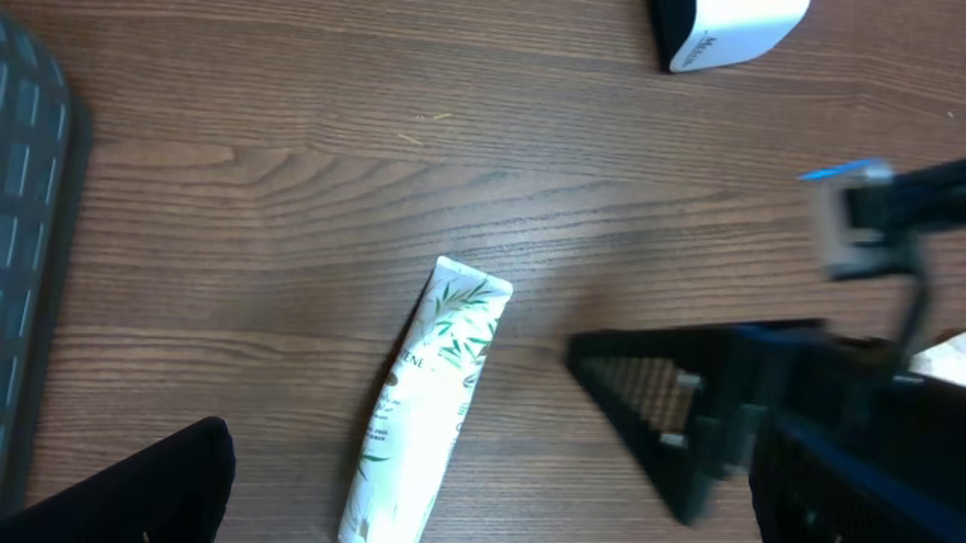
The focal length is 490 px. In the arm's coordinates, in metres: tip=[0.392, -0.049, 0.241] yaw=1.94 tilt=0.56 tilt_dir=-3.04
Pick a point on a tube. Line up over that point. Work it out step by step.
Tube: pixel (438, 367)
Spot straight below the gripper: (427, 355)
Offset right in the picture ≈ 0.007 m
Offset up in the picture ≈ -0.007 m
Picture right, in the arm's axes = (cos(yaw), sin(yaw)) = (cos(1.94), sin(1.94)) = (-0.361, 0.933)
Picture up, in the arm's axes = (-sin(yaw), cos(yaw)) = (-0.933, -0.361)
Move = offset right × picture right + offset up × picture up = 0.007 × (-0.361, 0.933) + (-0.007) × (-0.933, -0.361) = (0.004, 0.009) m
Target = tip + move = (0.392, -0.049) + (0.004, 0.009) = (0.396, -0.040) m
Length of the move = √(0.004² + 0.009²) = 0.010 m
Lined up before the move (within 0.02 m)? 0.010 < 0.02, so yes
